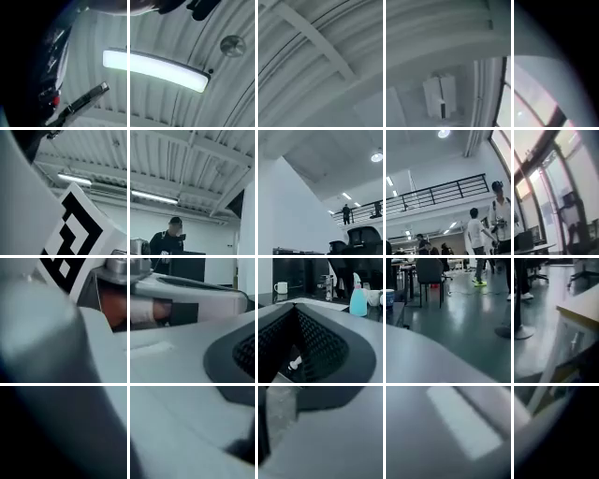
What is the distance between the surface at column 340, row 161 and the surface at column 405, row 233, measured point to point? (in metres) 4.14 m
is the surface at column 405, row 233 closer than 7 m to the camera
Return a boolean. true
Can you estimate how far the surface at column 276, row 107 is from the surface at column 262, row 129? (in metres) 0.40 m
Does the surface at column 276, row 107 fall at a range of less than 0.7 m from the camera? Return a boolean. false
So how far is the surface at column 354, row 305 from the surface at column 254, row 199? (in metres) 1.69 m
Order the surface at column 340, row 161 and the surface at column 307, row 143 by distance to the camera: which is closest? the surface at column 307, row 143
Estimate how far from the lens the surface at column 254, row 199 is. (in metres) 1.80 m
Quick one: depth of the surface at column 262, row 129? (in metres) 1.68 m
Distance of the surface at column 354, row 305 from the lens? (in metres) 0.61 m
